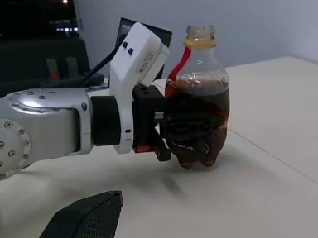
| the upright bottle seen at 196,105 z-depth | 33.3 cm |
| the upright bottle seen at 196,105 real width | 7.0 cm |
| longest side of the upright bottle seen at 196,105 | 14.3 cm |
